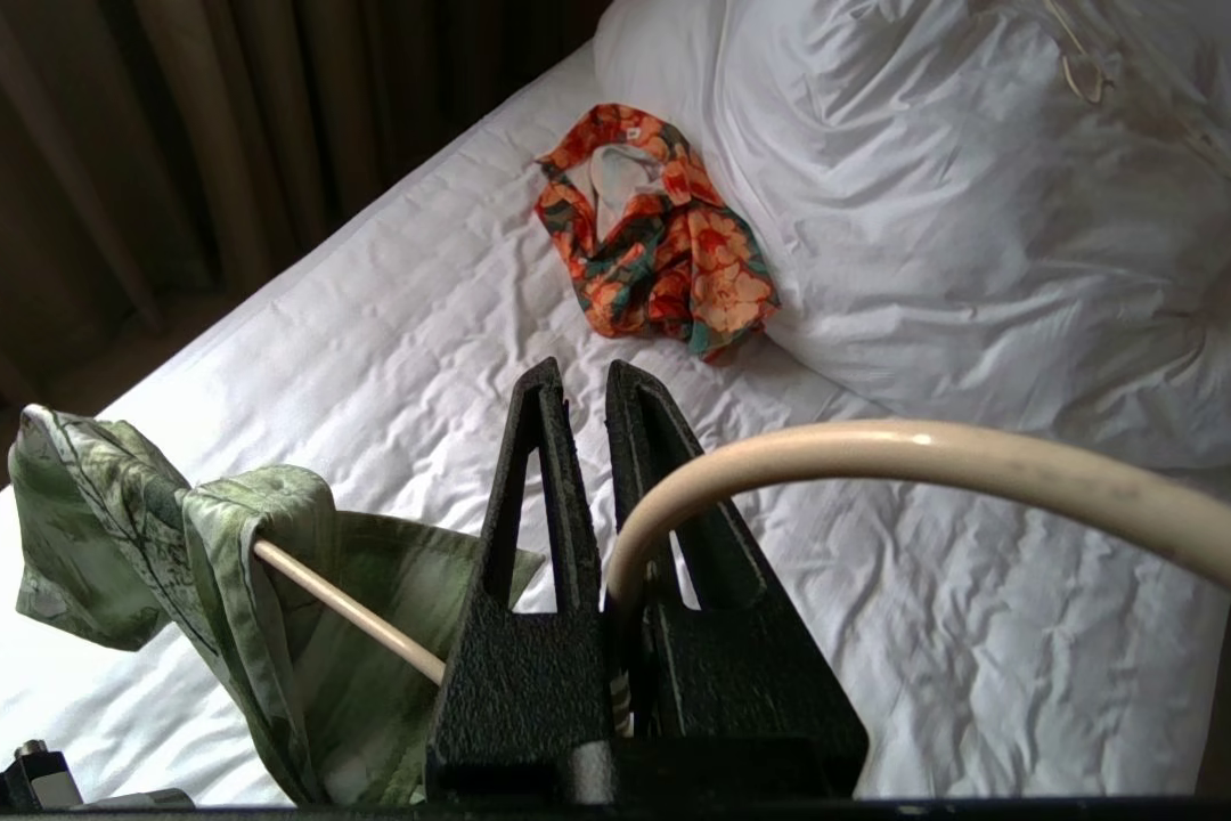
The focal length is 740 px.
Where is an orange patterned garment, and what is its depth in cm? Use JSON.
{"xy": [653, 243], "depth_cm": 92.8}
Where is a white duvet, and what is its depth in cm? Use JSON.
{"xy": [1018, 640], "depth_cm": 77.6}
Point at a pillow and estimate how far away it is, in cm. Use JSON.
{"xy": [999, 206], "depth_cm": 78.6}
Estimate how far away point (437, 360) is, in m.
0.937
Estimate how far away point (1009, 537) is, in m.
0.843
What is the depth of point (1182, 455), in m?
0.861
